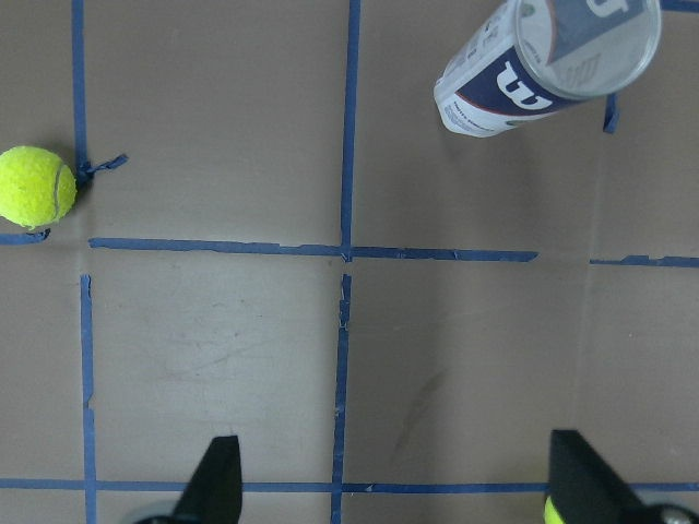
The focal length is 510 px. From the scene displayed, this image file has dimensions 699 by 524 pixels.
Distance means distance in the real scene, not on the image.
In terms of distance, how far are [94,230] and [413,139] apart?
1.005ft

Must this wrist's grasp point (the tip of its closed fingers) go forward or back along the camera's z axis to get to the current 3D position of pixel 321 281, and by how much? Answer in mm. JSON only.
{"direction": "forward", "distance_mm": 322}

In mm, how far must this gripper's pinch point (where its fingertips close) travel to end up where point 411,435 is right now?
370

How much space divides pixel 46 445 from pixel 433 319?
1.302 ft

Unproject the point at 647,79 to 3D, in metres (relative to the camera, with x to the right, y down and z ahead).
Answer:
(0.275, -0.171, 0.473)

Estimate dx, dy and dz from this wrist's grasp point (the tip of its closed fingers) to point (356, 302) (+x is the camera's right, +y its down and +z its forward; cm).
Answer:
(-1.0, -1.8, 32.7)

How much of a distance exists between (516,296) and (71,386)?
17.26 inches

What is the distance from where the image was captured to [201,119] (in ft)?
1.498

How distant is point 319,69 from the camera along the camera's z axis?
0.456 meters

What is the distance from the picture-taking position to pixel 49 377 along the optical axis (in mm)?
481

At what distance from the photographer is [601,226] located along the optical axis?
0.490 meters

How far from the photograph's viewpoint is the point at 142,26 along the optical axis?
17.44 inches

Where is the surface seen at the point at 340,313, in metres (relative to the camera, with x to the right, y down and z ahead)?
(-0.014, 0.051, 0.488)

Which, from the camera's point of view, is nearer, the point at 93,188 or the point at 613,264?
the point at 93,188

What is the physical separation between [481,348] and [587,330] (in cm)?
10.8

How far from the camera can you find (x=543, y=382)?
1.667 feet

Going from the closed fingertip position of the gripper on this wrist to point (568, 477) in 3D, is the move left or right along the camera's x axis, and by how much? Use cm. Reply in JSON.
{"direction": "right", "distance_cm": 4.5}

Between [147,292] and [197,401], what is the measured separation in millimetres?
116

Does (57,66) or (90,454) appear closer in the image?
(57,66)

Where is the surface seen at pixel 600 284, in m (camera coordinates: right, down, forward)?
(0.242, 0.023, 0.498)

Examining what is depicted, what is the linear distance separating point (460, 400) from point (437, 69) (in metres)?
0.319

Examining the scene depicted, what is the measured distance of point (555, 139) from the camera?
1.562ft

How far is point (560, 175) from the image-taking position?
1.578ft

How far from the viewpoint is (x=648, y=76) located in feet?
1.552
